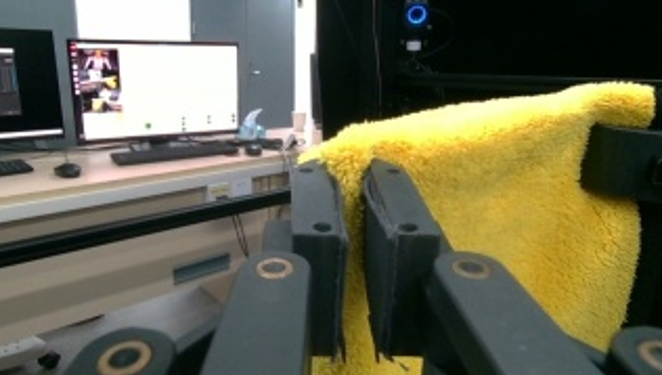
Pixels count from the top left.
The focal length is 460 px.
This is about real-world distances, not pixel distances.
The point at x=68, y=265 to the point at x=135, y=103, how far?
0.61 m

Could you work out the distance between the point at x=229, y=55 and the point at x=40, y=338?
1.24 m

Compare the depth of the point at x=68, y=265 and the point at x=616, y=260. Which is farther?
the point at x=68, y=265

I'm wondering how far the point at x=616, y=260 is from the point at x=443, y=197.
0.08 m

